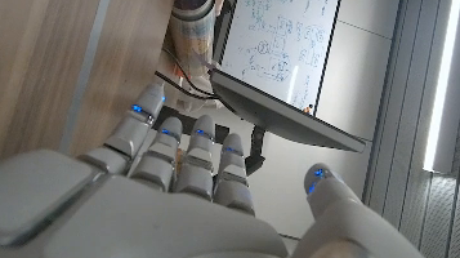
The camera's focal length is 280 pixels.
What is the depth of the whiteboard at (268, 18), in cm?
203.8
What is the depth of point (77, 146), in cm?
27.1
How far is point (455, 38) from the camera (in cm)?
171.1
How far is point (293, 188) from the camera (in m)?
2.36
